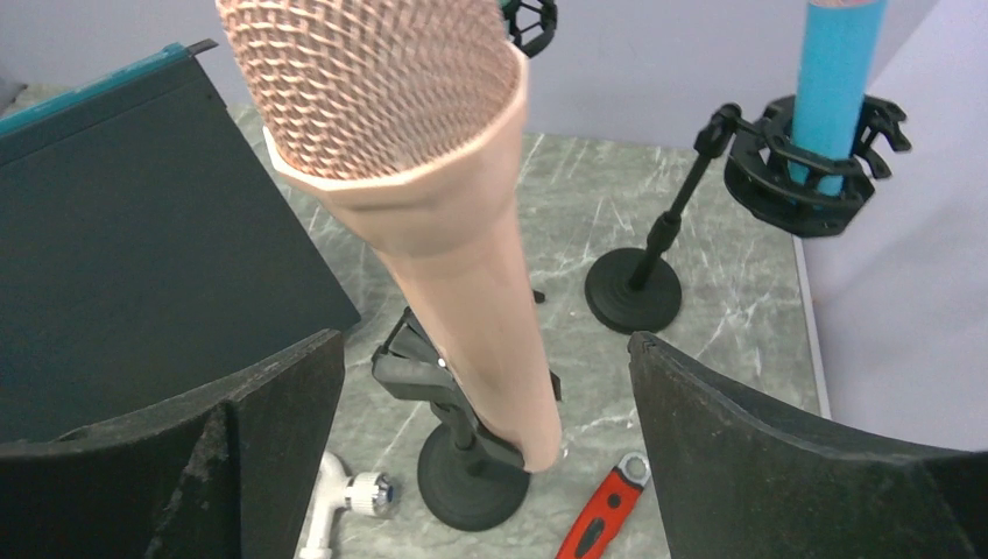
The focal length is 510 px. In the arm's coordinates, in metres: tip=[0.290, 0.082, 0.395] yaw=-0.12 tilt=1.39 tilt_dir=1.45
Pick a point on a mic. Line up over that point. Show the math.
Mic: at (389, 78)
Where the gripper would land: (483, 340)
Error right in the picture: about -0.009 m
Error up in the picture: about 0.003 m
Picture right, in the arm's axes = (cos(yaw), sin(yaw)) = (cos(-0.12), sin(-0.12)) = (0.993, -0.120)
Picture up, in the arm's axes = (-sin(yaw), cos(yaw)) = (0.120, 0.993)
Move = error right * picture right + error up * picture up = -0.009 * (0.993, -0.120) + 0.003 * (0.120, 0.993) = (-0.009, 0.004) m
Goal = tip + move = (0.290, 0.082) + (-0.009, 0.004) = (0.281, 0.086) m
Distance to move = sqrt((-0.009)^2 + 0.004^2) = 0.010 m
Lined up already (within 0.02 m)? 0.010 < 0.02, so yes
